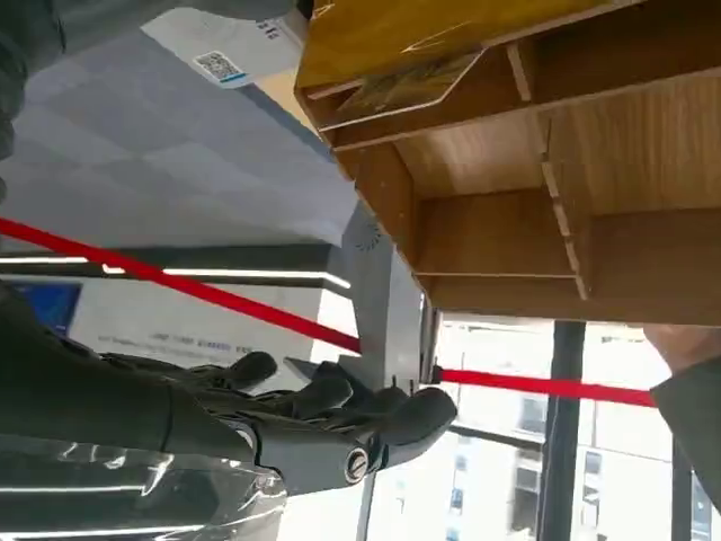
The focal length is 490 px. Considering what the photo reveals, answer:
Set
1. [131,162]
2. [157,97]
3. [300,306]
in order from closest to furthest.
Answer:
[157,97]
[131,162]
[300,306]

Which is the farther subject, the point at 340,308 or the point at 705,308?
the point at 340,308

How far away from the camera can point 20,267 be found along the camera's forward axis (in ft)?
17.24

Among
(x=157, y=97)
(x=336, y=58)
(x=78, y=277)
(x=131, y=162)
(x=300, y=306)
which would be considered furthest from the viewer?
(x=78, y=277)

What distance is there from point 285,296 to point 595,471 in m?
2.31

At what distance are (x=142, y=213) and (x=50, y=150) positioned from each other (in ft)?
2.87

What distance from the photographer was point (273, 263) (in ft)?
11.74

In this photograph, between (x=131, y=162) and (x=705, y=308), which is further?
(x=131, y=162)

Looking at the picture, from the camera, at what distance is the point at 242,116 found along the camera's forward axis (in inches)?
75.40

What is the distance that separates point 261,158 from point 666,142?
2137mm

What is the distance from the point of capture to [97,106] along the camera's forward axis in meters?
2.04

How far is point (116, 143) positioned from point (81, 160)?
1.512 ft

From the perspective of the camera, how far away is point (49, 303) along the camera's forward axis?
16.202ft

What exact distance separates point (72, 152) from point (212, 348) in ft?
5.58

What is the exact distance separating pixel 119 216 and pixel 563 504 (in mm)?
3623

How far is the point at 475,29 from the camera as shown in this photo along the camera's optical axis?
7.21 inches

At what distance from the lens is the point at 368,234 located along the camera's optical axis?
145.4 cm

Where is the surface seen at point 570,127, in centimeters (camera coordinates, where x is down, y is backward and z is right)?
(-6.9, -24.3, 10.1)

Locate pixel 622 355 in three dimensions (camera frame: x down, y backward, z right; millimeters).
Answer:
(598, -3520, 1827)

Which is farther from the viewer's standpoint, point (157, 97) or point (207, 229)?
point (207, 229)

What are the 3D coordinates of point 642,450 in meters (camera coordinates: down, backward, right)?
(1.111, -3.097, 1.735)

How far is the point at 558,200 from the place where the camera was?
227 millimetres

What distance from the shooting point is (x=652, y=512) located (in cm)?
295.4
